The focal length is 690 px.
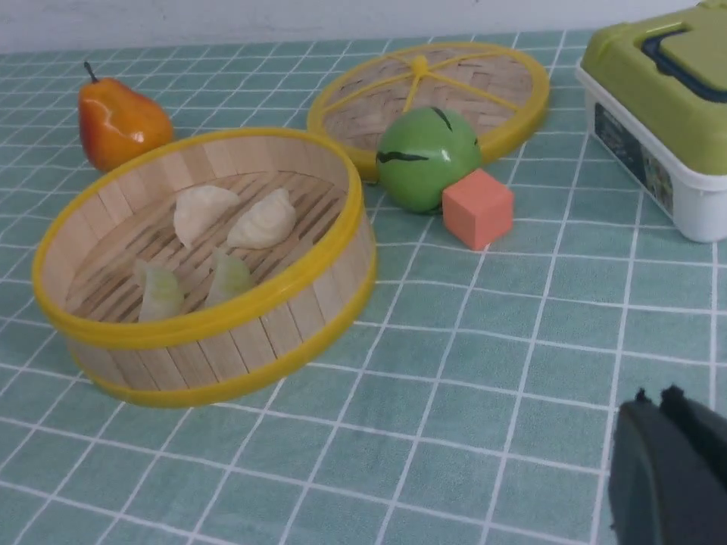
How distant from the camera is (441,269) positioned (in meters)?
0.47

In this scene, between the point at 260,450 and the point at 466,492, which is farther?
the point at 260,450

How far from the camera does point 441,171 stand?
47.4cm

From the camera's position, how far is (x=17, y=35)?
0.99 m

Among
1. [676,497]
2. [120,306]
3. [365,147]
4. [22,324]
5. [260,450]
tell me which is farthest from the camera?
[365,147]

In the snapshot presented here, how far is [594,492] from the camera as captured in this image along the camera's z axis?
0.32 metres

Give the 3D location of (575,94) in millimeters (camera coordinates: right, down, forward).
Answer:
(189, -158, 608)

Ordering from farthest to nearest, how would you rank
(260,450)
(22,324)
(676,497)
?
1. (22,324)
2. (260,450)
3. (676,497)

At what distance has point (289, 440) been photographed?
38.5 centimetres

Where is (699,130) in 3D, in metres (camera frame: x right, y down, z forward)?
(0.194, -0.082, 0.394)

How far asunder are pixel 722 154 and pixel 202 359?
0.32 m

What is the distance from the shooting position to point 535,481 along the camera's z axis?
33.4cm

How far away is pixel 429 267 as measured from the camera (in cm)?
46.9

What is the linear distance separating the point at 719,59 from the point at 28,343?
0.50m

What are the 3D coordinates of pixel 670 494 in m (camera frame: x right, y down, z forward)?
(0.038, 0.027, 0.083)

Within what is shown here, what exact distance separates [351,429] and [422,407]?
0.136 feet

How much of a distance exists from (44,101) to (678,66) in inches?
27.94

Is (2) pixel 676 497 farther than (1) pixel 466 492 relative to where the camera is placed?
No

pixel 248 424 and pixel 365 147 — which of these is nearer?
pixel 248 424

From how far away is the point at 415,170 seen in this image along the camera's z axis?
0.48 m

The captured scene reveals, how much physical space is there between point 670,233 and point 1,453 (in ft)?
1.45

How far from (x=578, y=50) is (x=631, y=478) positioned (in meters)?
0.65

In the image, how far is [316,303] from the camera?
0.41 m
